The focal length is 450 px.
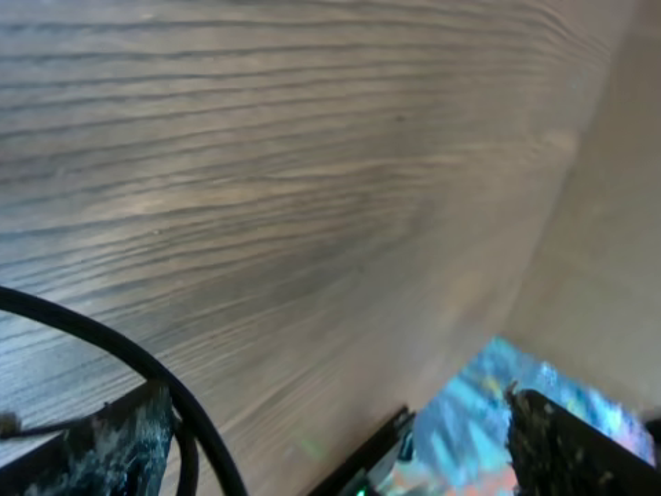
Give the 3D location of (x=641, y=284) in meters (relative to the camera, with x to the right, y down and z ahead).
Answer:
(0.532, 0.063, 0.741)

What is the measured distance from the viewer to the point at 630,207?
719 millimetres

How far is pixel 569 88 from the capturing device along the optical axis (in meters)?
0.547

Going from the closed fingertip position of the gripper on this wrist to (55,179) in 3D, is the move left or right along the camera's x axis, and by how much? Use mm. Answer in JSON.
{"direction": "left", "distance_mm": 95}

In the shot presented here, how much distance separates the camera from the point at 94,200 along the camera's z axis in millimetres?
166

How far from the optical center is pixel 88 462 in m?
0.068

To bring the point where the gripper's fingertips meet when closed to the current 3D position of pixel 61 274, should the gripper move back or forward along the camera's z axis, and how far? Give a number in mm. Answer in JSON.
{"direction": "forward", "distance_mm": 74}

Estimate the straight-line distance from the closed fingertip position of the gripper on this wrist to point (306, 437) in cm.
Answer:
33.5

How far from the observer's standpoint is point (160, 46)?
0.160 m

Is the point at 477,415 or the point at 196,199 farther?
the point at 477,415

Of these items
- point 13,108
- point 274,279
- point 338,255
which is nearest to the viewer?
point 13,108

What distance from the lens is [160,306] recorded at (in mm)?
211

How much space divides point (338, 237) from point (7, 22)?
0.205m

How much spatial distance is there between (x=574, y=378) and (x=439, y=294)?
53.8 cm

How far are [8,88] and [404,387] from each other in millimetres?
516

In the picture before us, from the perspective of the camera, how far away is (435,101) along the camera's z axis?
318 mm

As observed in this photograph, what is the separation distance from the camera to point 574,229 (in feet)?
2.565

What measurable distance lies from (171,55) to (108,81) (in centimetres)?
2.5

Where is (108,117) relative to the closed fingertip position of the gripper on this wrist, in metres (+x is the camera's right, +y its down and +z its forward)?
(-0.080, -0.079, 0.063)

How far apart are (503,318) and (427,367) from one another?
1.096 feet

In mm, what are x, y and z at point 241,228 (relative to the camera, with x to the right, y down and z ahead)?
(-45, -10, 228)

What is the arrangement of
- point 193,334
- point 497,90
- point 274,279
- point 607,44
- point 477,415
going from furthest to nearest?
1. point 477,415
2. point 607,44
3. point 497,90
4. point 274,279
5. point 193,334

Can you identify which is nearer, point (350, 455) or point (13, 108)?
point (13, 108)

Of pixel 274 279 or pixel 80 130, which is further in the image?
pixel 274 279

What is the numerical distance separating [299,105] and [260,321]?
0.129 meters

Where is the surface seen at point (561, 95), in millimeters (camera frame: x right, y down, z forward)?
(282, -186, 534)

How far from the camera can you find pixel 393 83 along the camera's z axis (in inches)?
10.68
